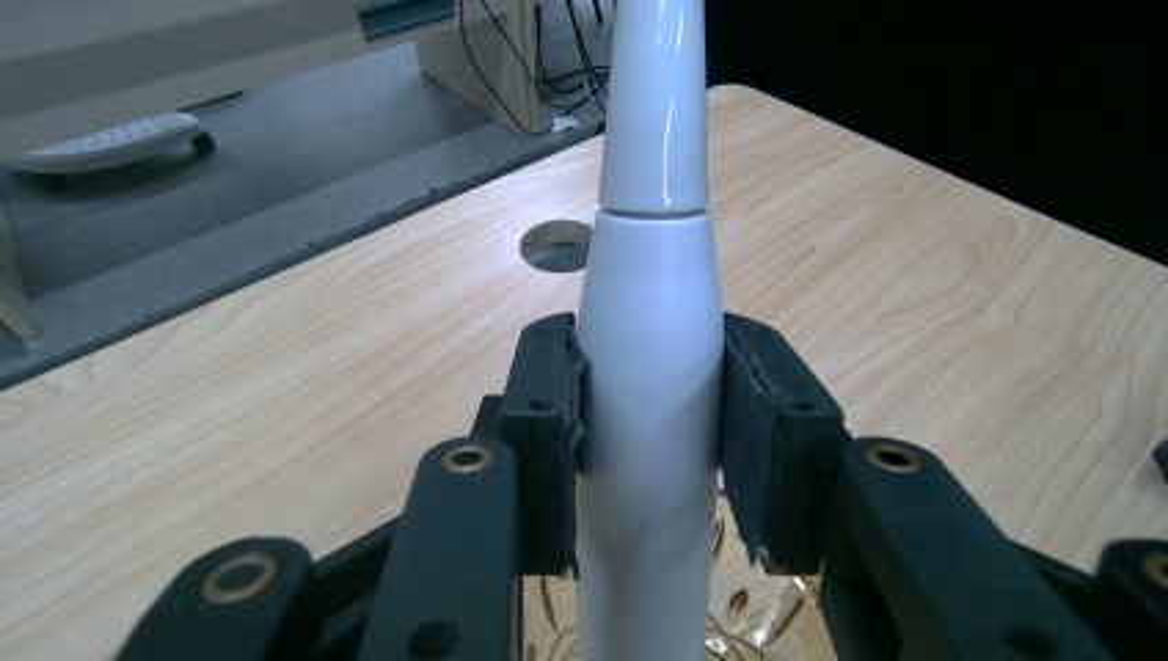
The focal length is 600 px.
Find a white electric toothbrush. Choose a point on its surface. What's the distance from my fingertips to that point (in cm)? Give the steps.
Where the fingertips would meet: pixel (635, 370), depth ≈ 11.4 cm
White electric toothbrush: pixel (651, 307), depth ≈ 8.9 cm
Forward = object depth - fingertip depth = 8.9 - 11.4 = -2.5 cm
Right of the fingertips ≈ 0.0 cm
Down from the fingertips ≈ -1.1 cm
Total distance = √(forward² + right² + down²) = √((-2.5)² + 0.0² + (-1.1)²) = 2.7 cm
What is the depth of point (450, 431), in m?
0.266
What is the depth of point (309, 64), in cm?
118.7
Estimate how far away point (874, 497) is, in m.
0.064
